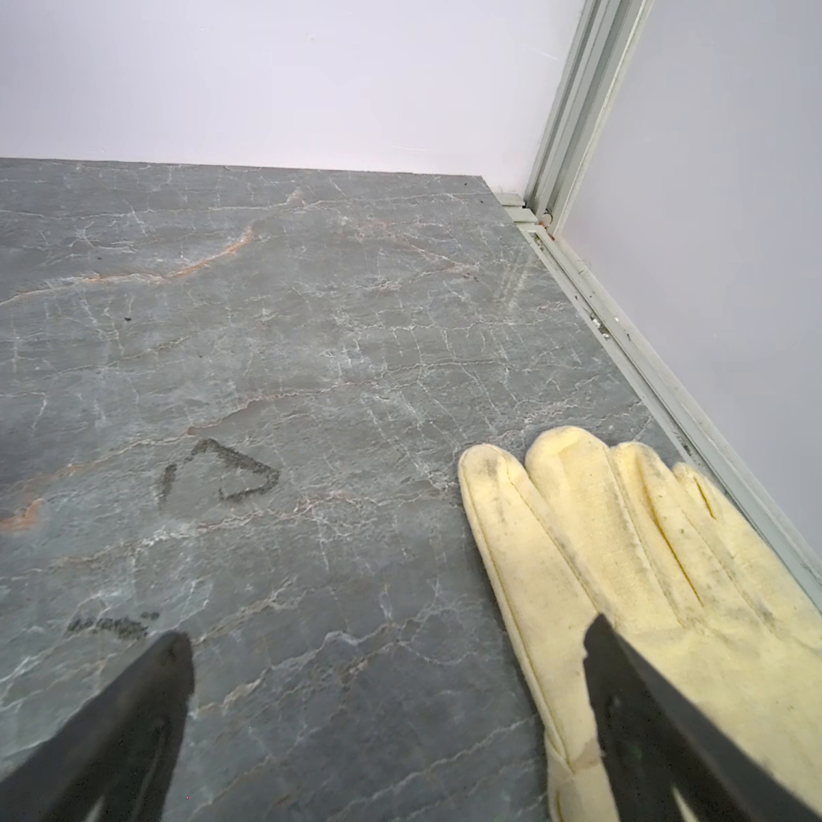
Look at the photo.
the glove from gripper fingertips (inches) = 5.4
